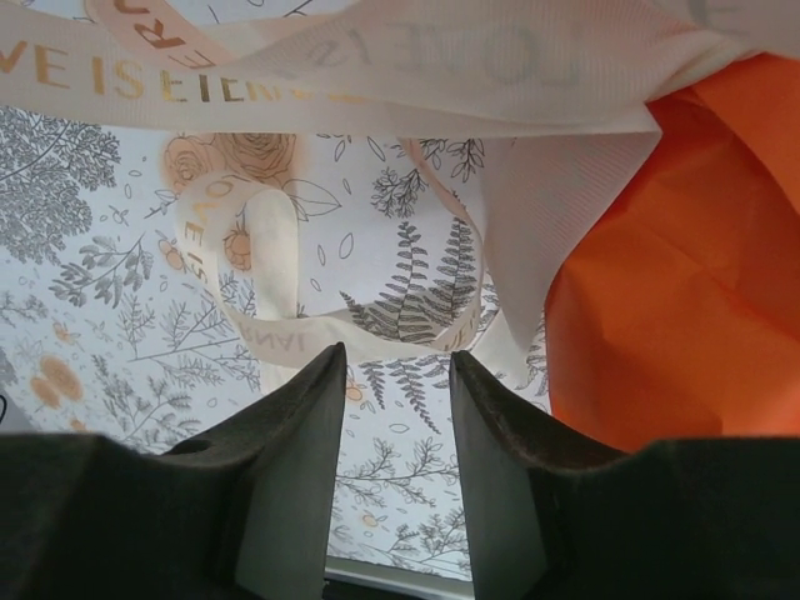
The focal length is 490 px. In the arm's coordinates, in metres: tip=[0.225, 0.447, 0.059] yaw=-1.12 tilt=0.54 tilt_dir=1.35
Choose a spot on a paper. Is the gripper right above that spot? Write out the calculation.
Paper: at (675, 313)
Spot straight below the gripper: (450, 292)
Error right in the picture ≈ 0.066 m
Error up in the picture ≈ 0.042 m (as if seen from straight overhead; perspective puts the point's pixel below the landing spot)
Picture right, in the arm's axes = (cos(yaw), sin(yaw)) = (cos(-1.12), sin(-1.12)) = (0.436, -0.900)
Picture up, in the arm's axes = (-sin(yaw), cos(yaw)) = (0.900, 0.436)
Move = error right * picture right + error up * picture up = 0.066 * (0.436, -0.900) + 0.042 * (0.900, 0.436) = (0.067, -0.041) m
Target = tip + move = (0.225, 0.447) + (0.067, -0.041) = (0.292, 0.406) m
Distance to move = sqrt(0.067^2 + (-0.041)^2) = 0.079 m
Lined up (within 0.02 m)? 0.079 >= 0.02, so no
